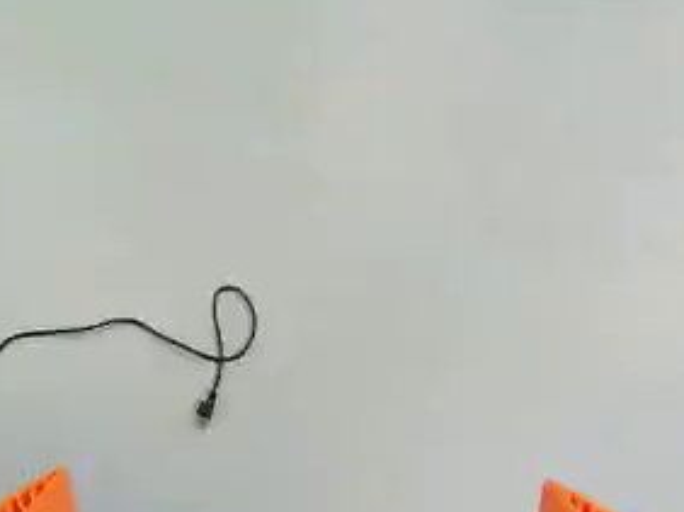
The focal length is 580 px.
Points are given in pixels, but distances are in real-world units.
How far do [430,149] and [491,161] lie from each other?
16.2 cm

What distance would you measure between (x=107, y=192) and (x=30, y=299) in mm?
285

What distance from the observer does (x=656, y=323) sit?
1393 millimetres

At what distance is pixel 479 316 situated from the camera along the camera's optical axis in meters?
1.28

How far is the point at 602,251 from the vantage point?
1.48 m

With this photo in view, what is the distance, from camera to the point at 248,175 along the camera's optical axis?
1.34 meters

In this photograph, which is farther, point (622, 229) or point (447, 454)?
point (622, 229)

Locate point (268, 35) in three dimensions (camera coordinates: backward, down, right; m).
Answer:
(-1.624, -0.555, -0.195)

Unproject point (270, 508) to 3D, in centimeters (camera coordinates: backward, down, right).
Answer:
(-93.7, 43.3, -12.2)

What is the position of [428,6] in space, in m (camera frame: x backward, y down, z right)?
(-1.877, -0.711, 0.247)

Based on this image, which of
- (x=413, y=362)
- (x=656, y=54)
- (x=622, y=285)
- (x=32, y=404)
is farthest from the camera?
(x=656, y=54)

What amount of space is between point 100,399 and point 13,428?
14.4cm

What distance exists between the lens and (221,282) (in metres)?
1.17

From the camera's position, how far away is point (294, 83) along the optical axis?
1.54 metres

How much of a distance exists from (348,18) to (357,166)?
53.3 cm

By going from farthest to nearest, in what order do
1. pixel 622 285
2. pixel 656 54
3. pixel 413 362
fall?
pixel 656 54 > pixel 622 285 > pixel 413 362

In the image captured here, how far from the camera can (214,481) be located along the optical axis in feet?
3.07

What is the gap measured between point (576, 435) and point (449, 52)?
111.4cm

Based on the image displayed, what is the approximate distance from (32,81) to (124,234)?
45.0cm

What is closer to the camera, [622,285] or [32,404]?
[32,404]

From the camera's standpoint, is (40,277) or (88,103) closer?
(40,277)

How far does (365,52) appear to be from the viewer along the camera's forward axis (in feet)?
5.52

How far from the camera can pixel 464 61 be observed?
176.3cm
